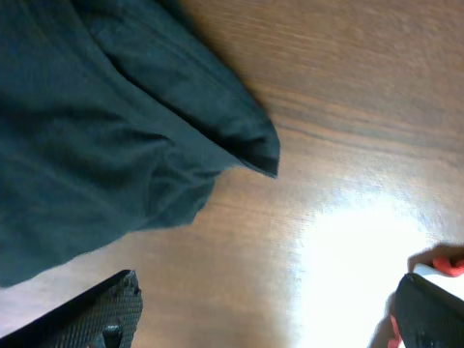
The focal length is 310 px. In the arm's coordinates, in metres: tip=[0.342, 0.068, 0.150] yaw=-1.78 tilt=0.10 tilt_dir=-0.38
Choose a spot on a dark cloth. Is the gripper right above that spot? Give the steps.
Dark cloth: at (110, 116)
Where the gripper would land: (265, 149)
Error right in the picture ≈ -0.119 m
Error up in the picture ≈ 0.026 m
Picture right, in the arm's axes = (cos(yaw), sin(yaw)) = (cos(-1.78), sin(-1.78)) = (-0.208, -0.978)
Picture up, in the arm's axes = (-sin(yaw), cos(yaw)) = (0.978, -0.208)
Move = error right · picture right + error up · picture up = -0.119 · (-0.208, -0.978) + 0.026 · (0.978, -0.208) = (0.050, 0.111) m
Target = tip + move = (0.342, 0.068) + (0.050, 0.111) = (0.392, 0.179) m
Distance to move = √(0.050² + 0.111²) = 0.122 m
Lined up (within 0.02 m)? 0.122 ≥ 0.02, so no
